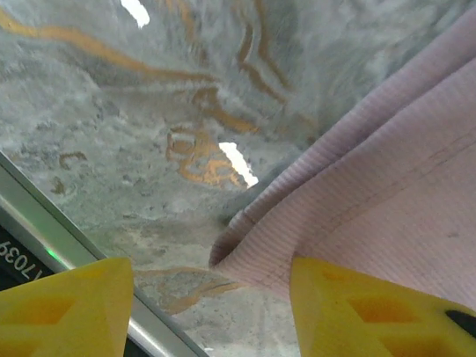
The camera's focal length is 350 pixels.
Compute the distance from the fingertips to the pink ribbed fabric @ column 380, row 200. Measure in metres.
0.048 m.

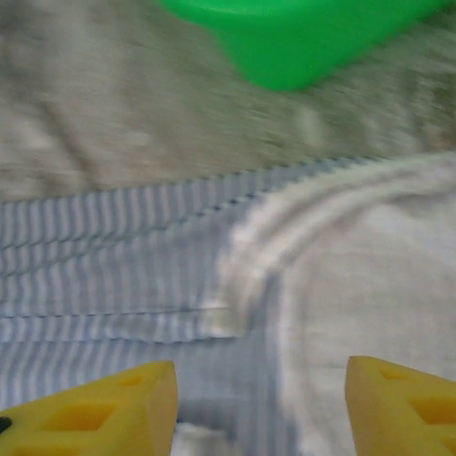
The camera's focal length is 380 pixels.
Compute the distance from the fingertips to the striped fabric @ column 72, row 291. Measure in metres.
0.174 m.

